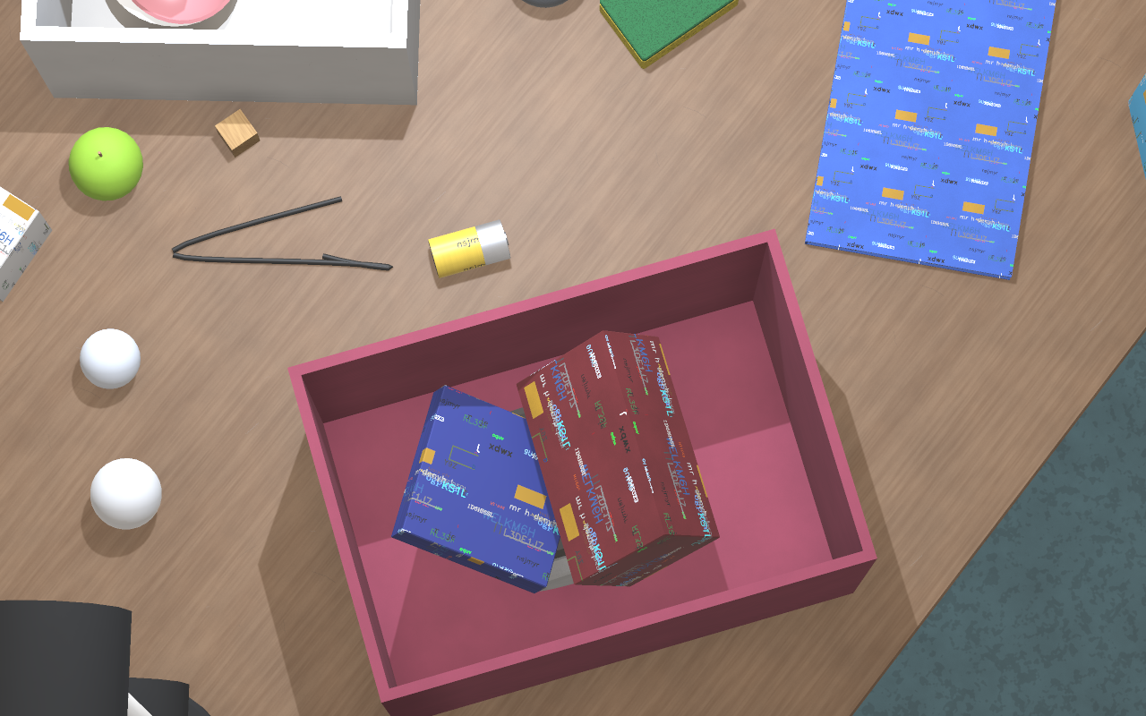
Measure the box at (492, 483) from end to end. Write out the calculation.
Actual size ≈ 12.8 cm
Edges: (460, 564), (519, 415)
Apparent size = √((519 − 460)² + (564 − 415)²) = 160 px
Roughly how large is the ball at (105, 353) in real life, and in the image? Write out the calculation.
Actual size ≈ 4.8 cm
Edges: (89, 337), (131, 380)
Apparent size = √((131 − 89)² + (380 − 337)²) = 60 px
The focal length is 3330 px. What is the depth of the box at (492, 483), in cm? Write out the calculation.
Depth = focal length × actual size / apparent size = 3330 × 12.8 / 160 = 266.4 cm
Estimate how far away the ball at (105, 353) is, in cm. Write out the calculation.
Depth = focal length × actual size / apparent size = 3330 × 4.8 / 60 = 266.4 cm
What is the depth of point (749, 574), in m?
2.672
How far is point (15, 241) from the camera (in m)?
2.657
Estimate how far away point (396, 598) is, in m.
2.669
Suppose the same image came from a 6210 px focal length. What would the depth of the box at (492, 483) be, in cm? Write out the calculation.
Depth = focal length × actual size / apparent size = 6210 × 12.8 / 160 = 496.8 cm
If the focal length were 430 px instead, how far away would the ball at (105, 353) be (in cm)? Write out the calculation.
Depth = focal length × actual size / apparent size = 430 × 4.8 / 60 = 34.4 cm
